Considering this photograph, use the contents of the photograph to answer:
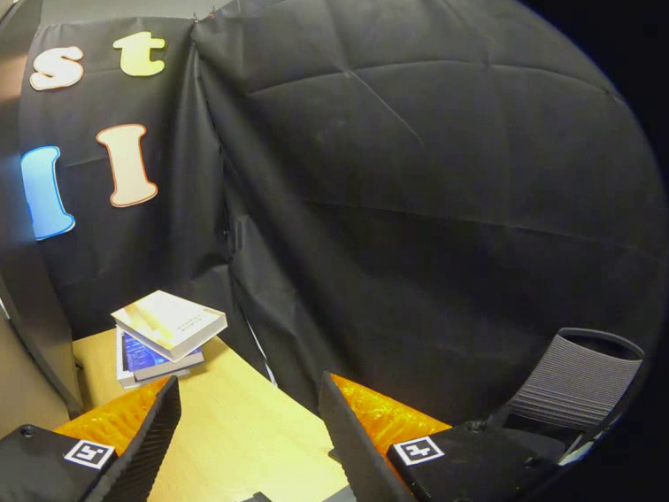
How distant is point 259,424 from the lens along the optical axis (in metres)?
0.40

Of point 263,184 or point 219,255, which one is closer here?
point 263,184

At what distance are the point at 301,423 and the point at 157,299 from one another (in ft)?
1.58

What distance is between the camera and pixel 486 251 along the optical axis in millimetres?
500

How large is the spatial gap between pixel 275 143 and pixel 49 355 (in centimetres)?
74.3

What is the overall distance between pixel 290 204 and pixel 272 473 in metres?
0.69

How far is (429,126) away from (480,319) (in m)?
0.45

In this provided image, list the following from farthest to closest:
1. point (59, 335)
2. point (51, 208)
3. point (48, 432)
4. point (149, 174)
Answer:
point (149, 174) > point (51, 208) > point (59, 335) > point (48, 432)

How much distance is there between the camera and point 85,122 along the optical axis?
50.1 cm

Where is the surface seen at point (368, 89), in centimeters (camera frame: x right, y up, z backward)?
(10.4, 39.0, -52.0)

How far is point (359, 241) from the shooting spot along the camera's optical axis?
2.144ft

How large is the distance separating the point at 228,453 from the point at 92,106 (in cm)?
107.6

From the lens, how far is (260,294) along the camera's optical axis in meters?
0.89

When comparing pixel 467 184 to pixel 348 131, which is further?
pixel 348 131

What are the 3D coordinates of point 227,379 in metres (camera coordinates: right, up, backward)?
(-0.205, -0.306, -0.497)

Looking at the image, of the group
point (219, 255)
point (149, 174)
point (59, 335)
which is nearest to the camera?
point (59, 335)

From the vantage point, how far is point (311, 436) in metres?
0.38

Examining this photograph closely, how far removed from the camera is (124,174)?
0.65 metres

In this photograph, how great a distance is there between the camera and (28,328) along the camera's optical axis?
0.17 m

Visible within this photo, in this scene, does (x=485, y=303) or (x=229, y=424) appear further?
(x=485, y=303)

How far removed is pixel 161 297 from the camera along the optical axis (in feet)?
1.98

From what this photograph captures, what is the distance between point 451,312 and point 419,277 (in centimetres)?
11.7

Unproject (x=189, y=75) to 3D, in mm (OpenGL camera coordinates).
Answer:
(-471, 777, -768)
